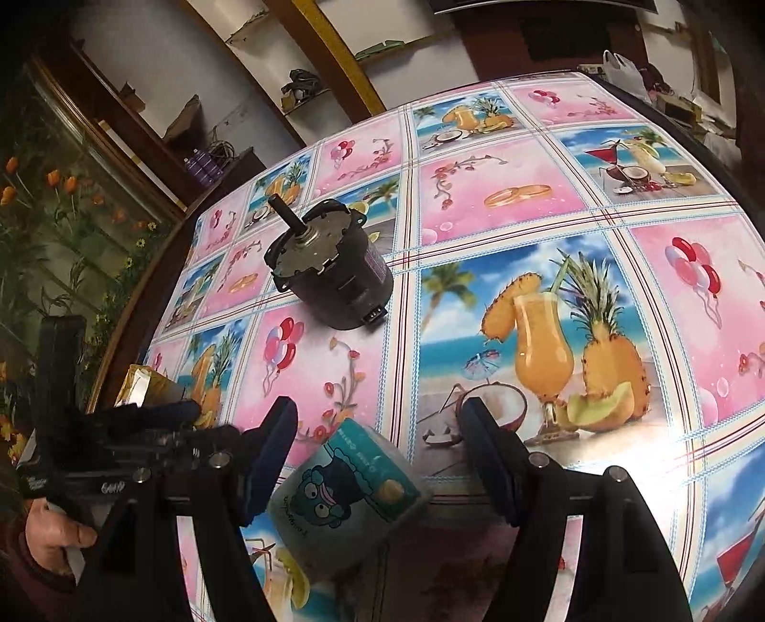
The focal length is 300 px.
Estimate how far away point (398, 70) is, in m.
0.977
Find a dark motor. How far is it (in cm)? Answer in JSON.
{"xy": [328, 260], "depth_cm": 14.7}
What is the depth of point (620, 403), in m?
0.093
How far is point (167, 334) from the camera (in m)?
0.369
